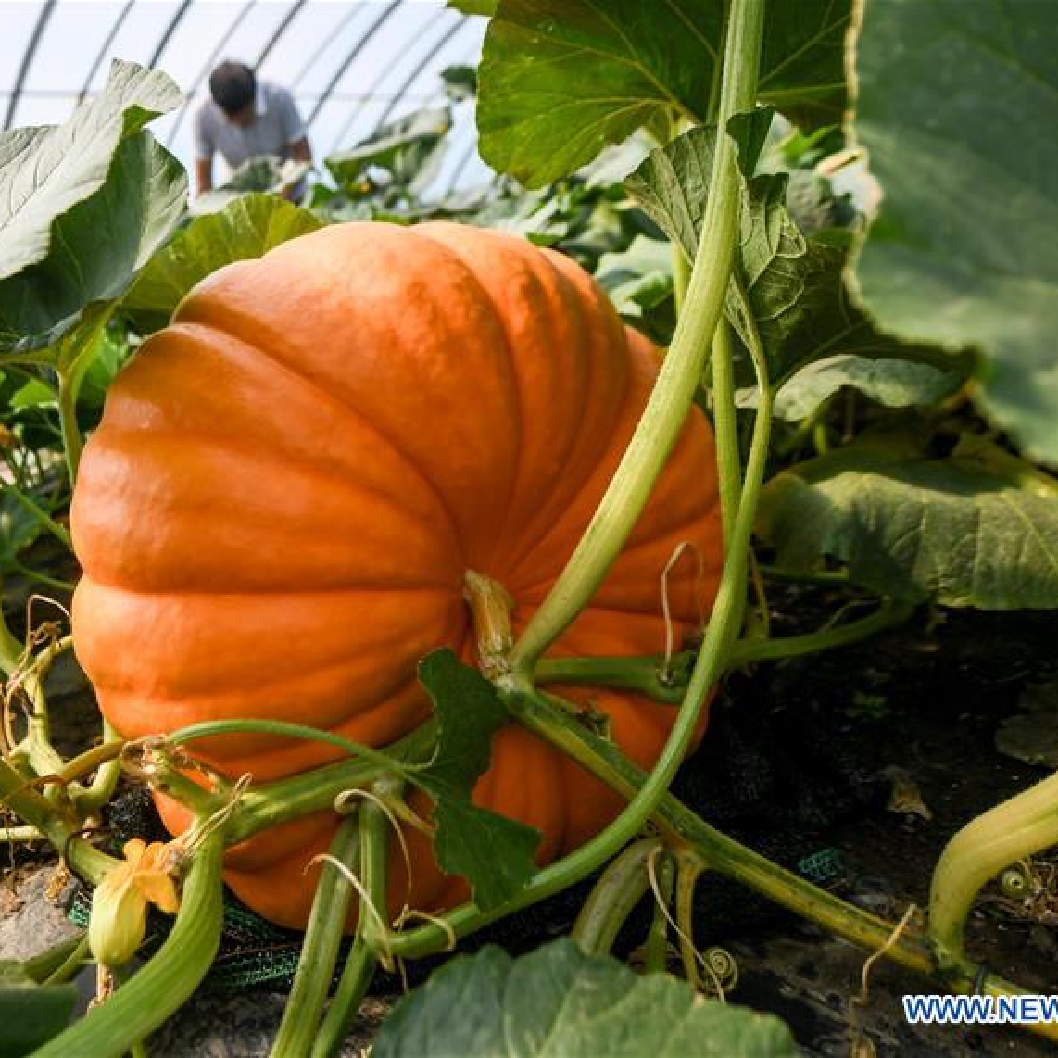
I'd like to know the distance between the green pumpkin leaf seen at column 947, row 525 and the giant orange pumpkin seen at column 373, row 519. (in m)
around 0.544 m

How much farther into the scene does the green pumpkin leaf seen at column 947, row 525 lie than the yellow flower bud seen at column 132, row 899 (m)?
around 0.313 m

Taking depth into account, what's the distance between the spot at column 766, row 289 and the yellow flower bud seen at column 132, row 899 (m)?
around 0.639 m

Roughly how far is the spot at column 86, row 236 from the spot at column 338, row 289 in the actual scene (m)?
around 0.215 m

